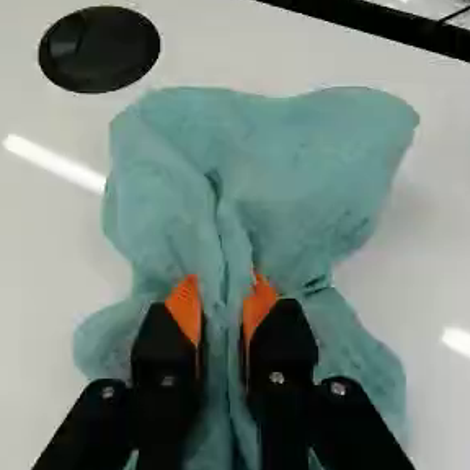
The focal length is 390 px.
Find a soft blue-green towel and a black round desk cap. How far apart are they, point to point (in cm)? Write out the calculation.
Soft blue-green towel: pixel (230, 183), depth ≈ 16.7 cm
Black round desk cap: pixel (97, 49), depth ≈ 28.7 cm
Offset in the image plane ≈ 14.7 cm
Depth offset = 28.7 - 16.7 = 12.0 cm
Total distance = √(offset in the image plane² + depth offset²) = √(14.7² + 12.0²) = 19.0 cm
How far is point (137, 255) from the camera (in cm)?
15.8
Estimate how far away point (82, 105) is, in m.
0.268
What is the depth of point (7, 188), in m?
0.241
